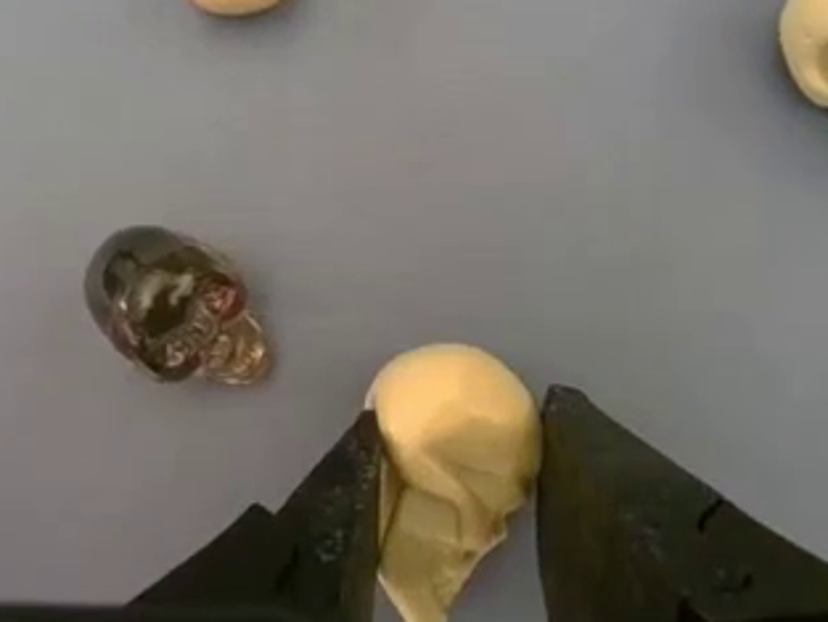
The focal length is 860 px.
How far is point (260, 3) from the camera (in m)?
0.117
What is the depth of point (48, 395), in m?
0.118
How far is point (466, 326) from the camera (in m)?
0.115
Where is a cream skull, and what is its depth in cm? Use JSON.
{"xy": [453, 416], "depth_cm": 9.7}
